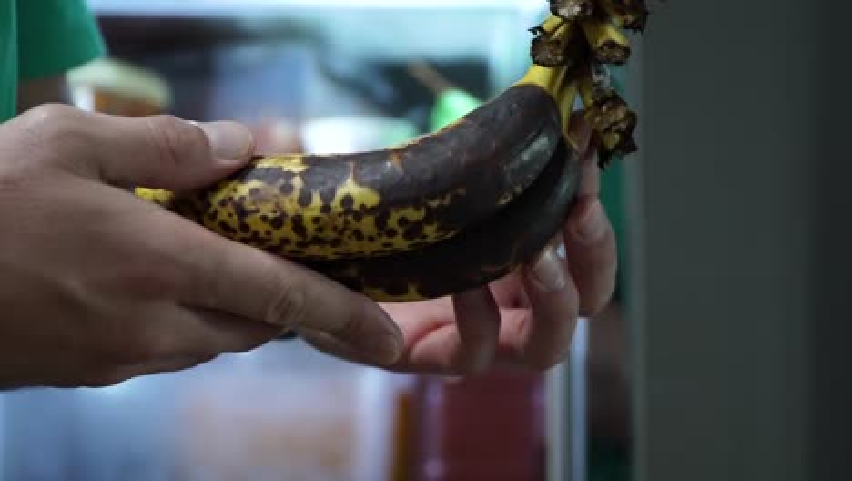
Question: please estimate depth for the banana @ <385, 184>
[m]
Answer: 0.534

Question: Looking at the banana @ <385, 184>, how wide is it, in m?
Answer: 0.040

